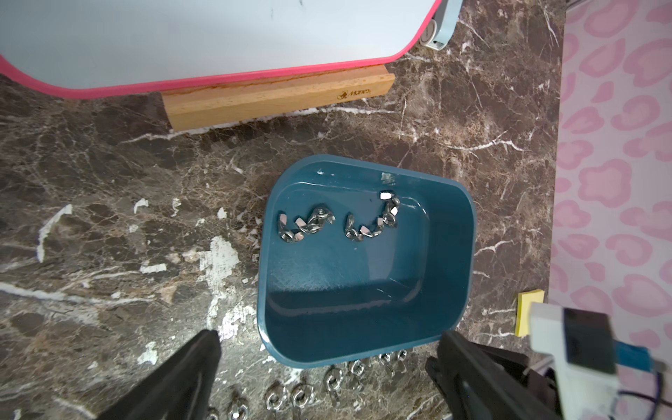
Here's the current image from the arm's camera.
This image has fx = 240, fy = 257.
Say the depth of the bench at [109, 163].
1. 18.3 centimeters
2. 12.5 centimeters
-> 1
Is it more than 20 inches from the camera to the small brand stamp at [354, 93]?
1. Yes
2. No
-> 2
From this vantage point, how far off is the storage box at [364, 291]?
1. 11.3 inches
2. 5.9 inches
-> 1
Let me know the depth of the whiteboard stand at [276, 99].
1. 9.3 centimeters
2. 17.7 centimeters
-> 2
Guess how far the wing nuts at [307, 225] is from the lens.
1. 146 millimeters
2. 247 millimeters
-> 2
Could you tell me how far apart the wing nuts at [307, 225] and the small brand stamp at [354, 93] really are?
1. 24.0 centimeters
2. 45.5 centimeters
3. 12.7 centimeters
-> 3
